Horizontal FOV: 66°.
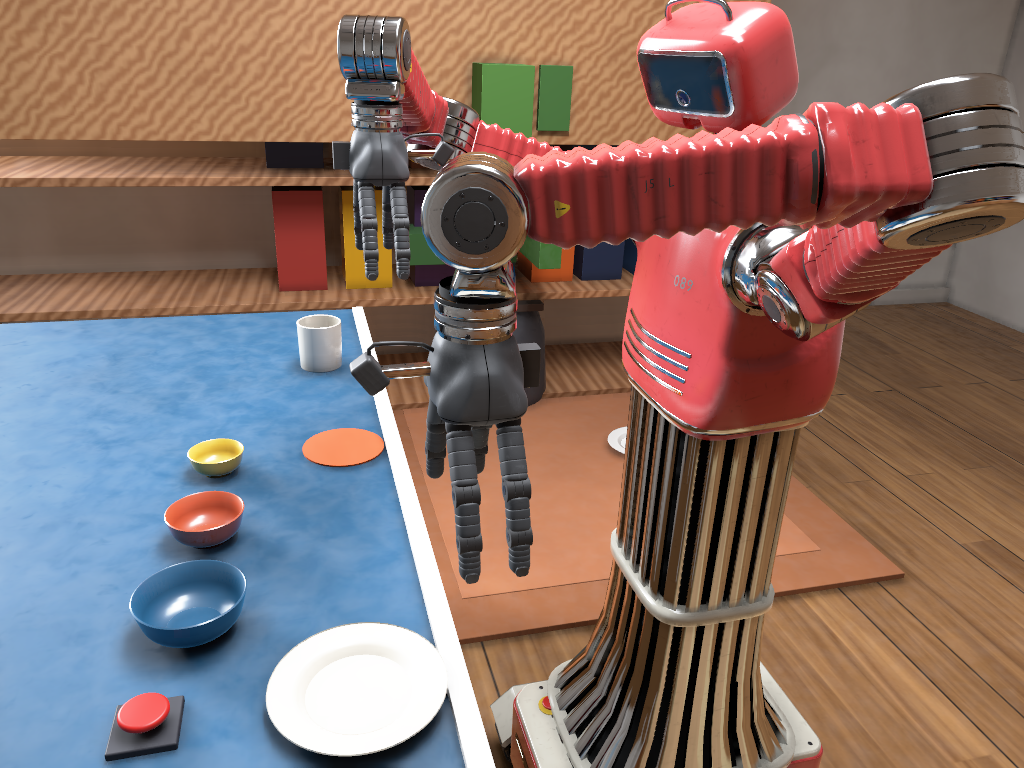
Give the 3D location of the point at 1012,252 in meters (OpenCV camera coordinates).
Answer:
(2.837, -0.745, 4.495)

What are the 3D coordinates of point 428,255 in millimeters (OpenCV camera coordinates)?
(-315, -485, 2996)

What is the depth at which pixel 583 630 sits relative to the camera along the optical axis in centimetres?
205.0

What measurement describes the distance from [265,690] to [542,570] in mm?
1478

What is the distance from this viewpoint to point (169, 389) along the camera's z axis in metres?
1.476

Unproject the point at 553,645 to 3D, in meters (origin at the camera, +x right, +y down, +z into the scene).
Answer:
(0.104, 0.658, 1.994)

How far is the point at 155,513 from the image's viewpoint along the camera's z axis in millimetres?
1097

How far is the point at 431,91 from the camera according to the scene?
1106 mm

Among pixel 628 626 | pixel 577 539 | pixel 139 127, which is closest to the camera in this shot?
pixel 628 626

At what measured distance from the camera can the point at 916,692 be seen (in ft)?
6.215

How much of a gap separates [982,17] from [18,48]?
15.075 ft

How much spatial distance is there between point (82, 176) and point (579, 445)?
6.301ft

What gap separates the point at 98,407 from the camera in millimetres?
1395

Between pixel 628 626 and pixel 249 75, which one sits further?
pixel 249 75

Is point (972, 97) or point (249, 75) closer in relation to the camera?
point (972, 97)

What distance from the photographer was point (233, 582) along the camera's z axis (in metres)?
0.914

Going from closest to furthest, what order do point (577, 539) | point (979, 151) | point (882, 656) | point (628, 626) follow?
point (979, 151), point (628, 626), point (882, 656), point (577, 539)

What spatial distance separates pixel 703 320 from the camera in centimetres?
104.3

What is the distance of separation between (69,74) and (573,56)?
163.2 cm

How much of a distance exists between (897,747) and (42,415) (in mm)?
1850

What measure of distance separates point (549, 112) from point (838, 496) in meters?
1.683

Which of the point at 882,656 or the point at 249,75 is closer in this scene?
the point at 882,656

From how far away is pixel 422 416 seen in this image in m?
3.114
